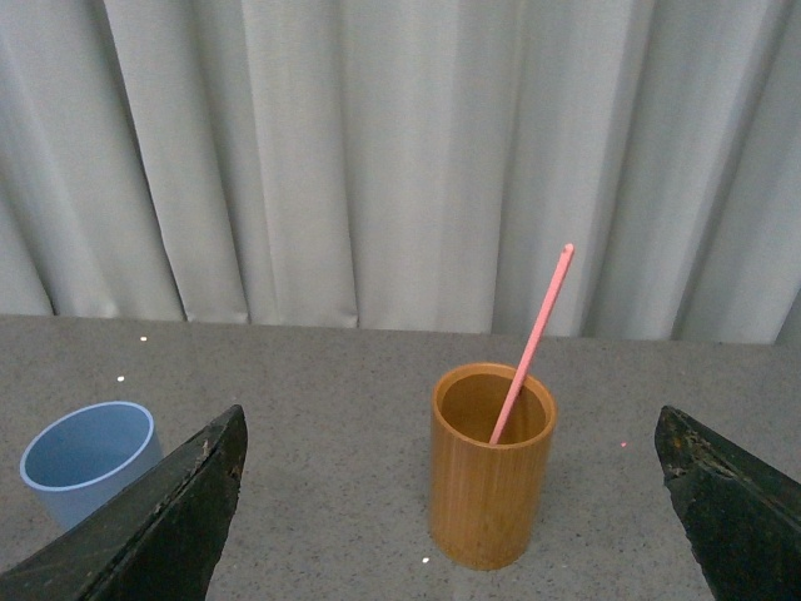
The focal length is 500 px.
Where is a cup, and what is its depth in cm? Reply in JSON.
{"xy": [484, 485], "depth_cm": 31.3}
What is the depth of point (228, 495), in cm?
9.0
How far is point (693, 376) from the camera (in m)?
0.552
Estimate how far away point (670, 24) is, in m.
0.483
